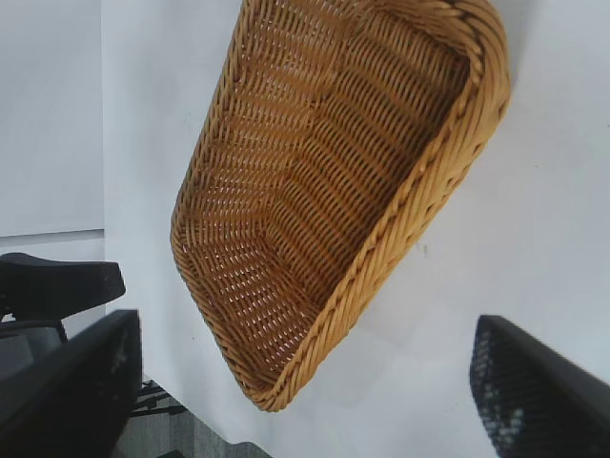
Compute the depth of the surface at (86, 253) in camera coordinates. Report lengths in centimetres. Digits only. 73.0
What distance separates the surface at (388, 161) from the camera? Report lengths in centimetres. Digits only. 32.5
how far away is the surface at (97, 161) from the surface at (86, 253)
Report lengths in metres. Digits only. 0.137
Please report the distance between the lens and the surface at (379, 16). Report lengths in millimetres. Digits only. 325
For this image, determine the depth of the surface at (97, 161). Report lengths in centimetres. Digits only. 71.1
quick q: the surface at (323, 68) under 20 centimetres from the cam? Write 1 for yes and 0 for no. 0
